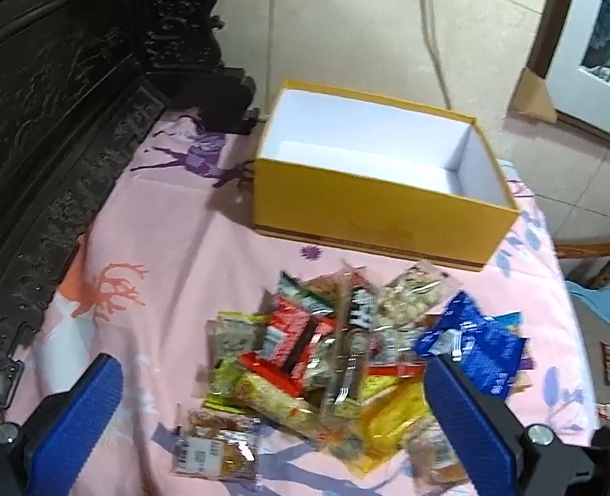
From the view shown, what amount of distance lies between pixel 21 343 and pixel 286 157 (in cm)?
47.8

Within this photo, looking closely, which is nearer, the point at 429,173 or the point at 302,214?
the point at 302,214

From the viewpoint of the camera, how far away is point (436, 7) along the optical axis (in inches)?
19.87

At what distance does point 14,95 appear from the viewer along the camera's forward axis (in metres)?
0.263

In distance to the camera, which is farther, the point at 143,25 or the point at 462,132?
the point at 462,132

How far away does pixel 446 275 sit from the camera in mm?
404

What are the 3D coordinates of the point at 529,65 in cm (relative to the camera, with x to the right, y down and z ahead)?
(42.5, -33.3, 53.5)

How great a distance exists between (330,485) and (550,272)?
1.518 feet

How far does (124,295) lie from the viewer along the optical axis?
14.91 inches

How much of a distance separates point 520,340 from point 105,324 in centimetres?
45.2

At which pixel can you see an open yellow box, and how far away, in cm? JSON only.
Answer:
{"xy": [369, 217], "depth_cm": 43.8}

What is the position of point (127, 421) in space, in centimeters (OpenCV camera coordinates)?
(-16.9, 16.9, 30.1)

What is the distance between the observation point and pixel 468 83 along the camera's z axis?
1.985ft

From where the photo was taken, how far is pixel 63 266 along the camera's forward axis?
0.343 metres

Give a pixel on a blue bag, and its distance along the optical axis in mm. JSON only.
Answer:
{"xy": [478, 344], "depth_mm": 331}

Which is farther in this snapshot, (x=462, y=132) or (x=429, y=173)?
(x=429, y=173)

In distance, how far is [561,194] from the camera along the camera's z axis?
76.2 centimetres

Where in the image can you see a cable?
[432, 17]

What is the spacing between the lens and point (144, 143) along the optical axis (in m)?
0.584

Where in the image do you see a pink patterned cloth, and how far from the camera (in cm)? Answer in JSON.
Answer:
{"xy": [163, 241], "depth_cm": 46.1}

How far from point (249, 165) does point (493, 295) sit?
418 millimetres
